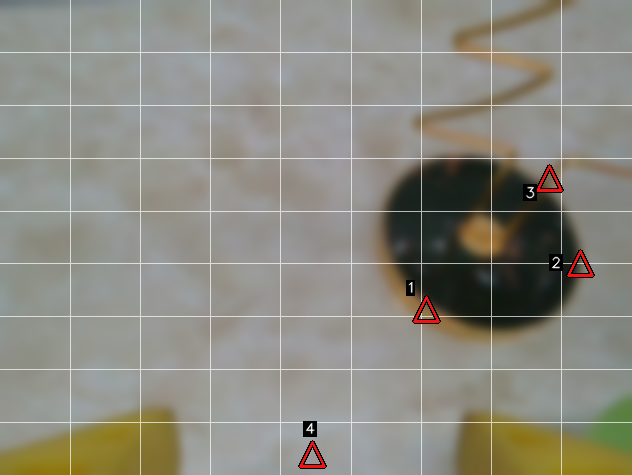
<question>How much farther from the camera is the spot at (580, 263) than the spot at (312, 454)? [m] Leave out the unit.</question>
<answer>0.061</answer>
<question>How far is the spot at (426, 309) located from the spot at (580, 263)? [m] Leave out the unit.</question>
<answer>0.128</answer>
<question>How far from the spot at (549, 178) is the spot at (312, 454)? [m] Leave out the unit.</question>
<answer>0.227</answer>
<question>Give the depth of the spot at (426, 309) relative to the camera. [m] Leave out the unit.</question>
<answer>0.351</answer>
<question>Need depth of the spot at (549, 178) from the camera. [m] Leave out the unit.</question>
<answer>0.310</answer>
